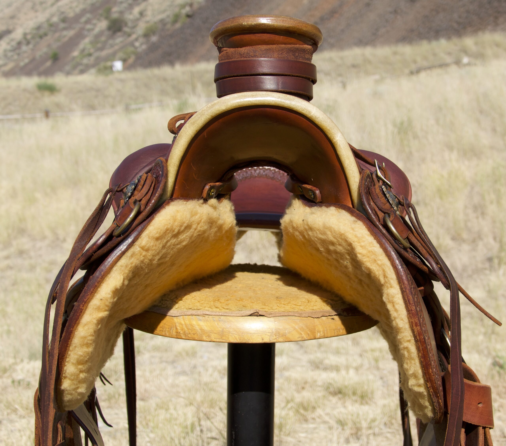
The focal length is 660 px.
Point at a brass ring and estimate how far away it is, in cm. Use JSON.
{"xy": [395, 232], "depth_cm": 77.2}
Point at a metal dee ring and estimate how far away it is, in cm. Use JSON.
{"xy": [127, 220], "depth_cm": 78.3}
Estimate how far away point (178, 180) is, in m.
0.84
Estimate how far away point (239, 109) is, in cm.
79.1
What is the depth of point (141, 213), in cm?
79.6
